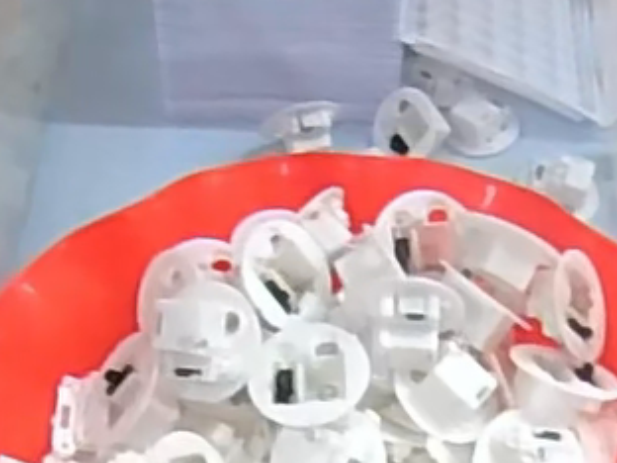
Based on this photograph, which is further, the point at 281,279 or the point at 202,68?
the point at 202,68

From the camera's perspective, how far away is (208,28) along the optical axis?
45.8 centimetres

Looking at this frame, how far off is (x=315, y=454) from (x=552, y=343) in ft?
0.255

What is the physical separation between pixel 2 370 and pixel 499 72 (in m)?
0.242

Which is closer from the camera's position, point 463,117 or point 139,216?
point 139,216

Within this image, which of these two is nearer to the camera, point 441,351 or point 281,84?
point 441,351

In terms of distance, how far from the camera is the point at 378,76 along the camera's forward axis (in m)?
0.475

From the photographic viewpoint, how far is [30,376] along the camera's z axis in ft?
1.114

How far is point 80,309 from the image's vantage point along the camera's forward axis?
0.354 m

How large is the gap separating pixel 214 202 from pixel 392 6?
0.413 ft

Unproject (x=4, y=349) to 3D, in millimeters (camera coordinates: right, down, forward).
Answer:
(-87, 34, 338)

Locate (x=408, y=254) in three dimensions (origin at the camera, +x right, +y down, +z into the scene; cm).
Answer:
(3.1, 0.7, 36.5)

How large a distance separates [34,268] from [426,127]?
0.597 feet

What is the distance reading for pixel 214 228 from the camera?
0.373 meters

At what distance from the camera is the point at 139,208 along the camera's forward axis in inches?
14.55

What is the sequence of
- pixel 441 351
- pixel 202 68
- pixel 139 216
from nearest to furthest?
pixel 441 351 → pixel 139 216 → pixel 202 68

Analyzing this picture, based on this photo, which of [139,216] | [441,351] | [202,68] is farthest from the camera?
[202,68]

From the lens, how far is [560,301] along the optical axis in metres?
0.338

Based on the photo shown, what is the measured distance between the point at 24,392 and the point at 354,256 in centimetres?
10.3

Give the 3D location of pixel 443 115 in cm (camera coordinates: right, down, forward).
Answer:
(5.5, -4.7, 47.5)

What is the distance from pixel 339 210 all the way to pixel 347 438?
0.256 feet

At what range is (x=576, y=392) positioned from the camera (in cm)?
32.8

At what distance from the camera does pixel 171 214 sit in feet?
1.219
